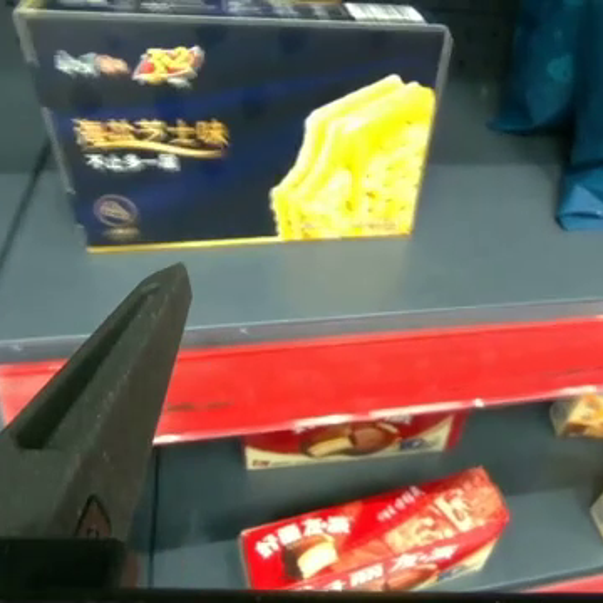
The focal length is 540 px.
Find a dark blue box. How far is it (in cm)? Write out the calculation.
Pixel: (235, 136)
Endpoints: (46, 124), (432, 124)
Apparent span = 432 - 46 = 386 px
Actual span ≈ 16.8 cm
Distance = focal length × actual span / apparent span = 540 × 16.8 / 386 = 23.5 cm
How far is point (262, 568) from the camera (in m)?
0.466
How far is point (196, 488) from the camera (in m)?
0.626
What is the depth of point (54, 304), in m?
0.237
